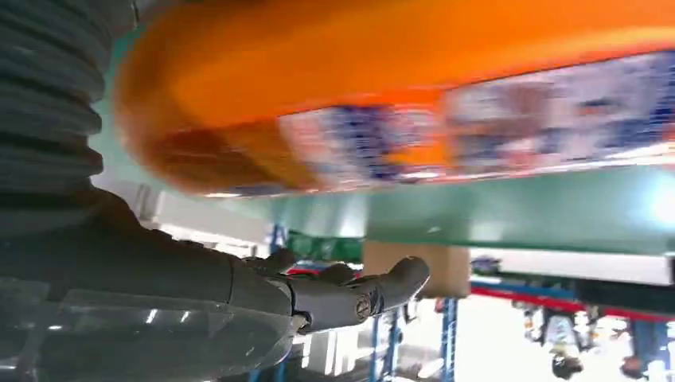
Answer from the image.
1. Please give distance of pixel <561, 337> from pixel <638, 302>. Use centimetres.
283.3
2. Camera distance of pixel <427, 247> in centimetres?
75.1
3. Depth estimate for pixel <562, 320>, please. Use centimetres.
296.7
